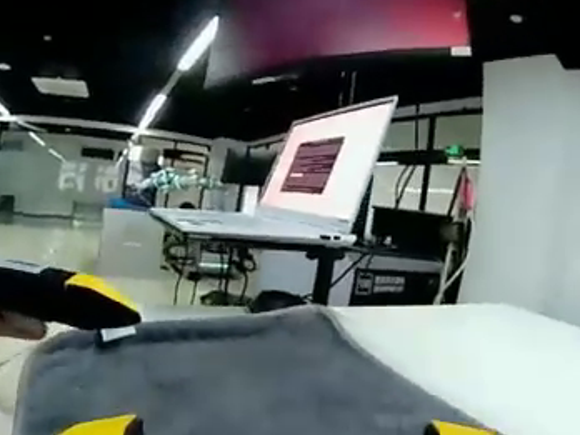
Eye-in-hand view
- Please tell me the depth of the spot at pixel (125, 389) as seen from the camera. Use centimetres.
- The camera is 18.0 cm from the spot at pixel (125, 389).
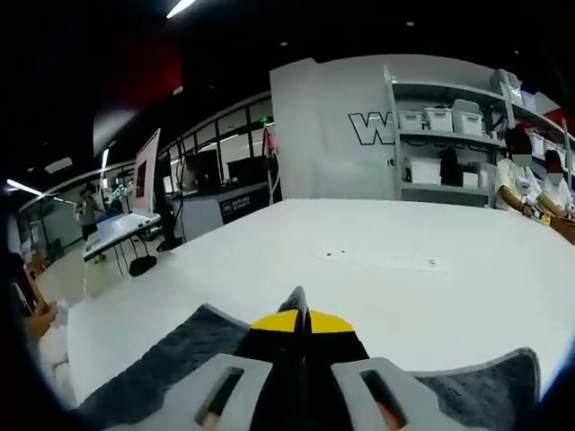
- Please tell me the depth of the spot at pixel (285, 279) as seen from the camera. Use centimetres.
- The camera is 33.6 cm from the spot at pixel (285, 279).
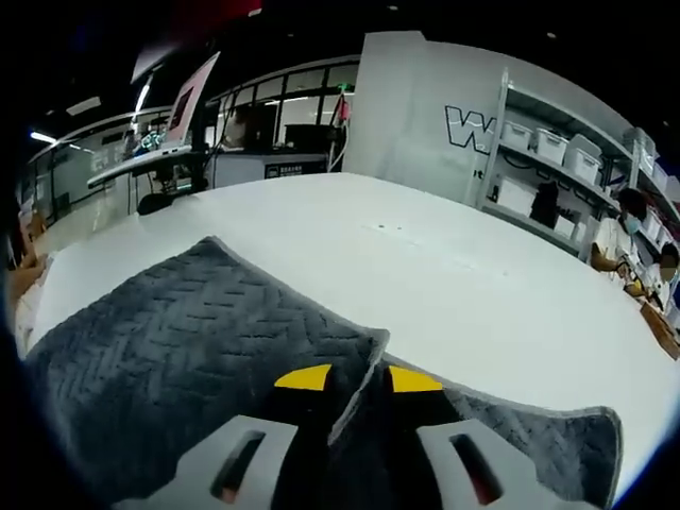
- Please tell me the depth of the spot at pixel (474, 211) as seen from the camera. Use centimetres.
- The camera is 69.4 cm from the spot at pixel (474, 211).
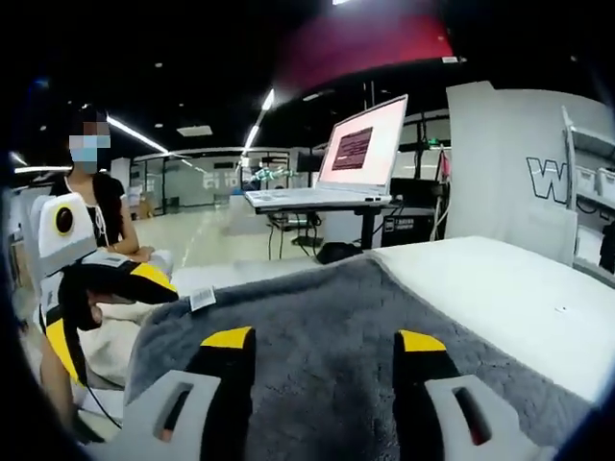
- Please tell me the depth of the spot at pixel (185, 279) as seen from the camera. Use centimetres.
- The camera is 27.3 cm from the spot at pixel (185, 279).
